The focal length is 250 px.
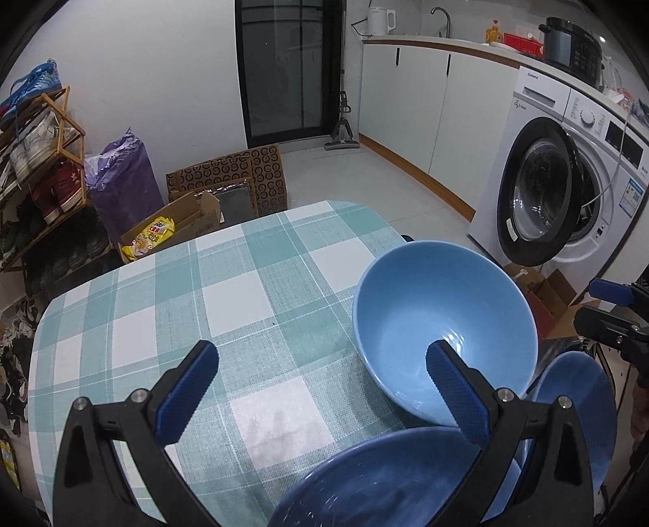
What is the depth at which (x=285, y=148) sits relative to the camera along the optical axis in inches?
63.57

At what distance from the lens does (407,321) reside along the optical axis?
24.5 cm

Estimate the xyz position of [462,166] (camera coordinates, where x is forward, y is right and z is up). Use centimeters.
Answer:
(101.9, 68.9, 50.8)

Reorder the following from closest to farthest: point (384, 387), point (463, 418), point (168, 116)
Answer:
1. point (463, 418)
2. point (384, 387)
3. point (168, 116)

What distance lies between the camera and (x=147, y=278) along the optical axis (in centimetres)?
30.1

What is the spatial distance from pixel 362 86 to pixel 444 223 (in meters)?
1.174

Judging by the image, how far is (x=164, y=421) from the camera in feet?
0.183

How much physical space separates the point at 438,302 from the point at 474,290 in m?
0.041

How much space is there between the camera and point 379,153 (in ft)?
5.277

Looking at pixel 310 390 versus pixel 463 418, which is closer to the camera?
pixel 463 418

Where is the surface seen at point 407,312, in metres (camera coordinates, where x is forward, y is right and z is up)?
(0.246, 0.088, -0.045)

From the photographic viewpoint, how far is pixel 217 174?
0.878 m

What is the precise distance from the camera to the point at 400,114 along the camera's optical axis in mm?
1253

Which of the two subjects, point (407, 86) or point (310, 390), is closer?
point (310, 390)

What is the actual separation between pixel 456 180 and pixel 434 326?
114.4cm

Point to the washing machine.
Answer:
(568,182)

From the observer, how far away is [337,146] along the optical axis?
1.660 meters

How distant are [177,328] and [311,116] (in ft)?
5.721
